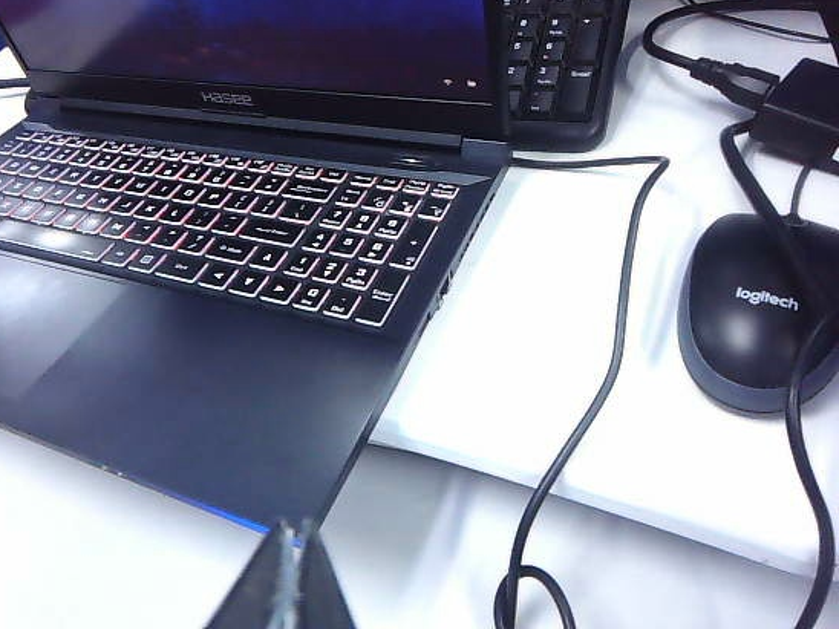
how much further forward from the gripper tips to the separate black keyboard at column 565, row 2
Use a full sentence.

Projected onto the approach axis, the distance from the fingertips to the separate black keyboard at column 565, row 2 comes to 395 mm.

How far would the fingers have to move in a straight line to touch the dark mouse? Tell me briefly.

Distance from the fingertips to the dark mouse: 212 mm.

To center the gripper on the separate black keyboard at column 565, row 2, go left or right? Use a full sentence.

Horizontally, the separate black keyboard at column 565, row 2 is offset from the gripper to the right.

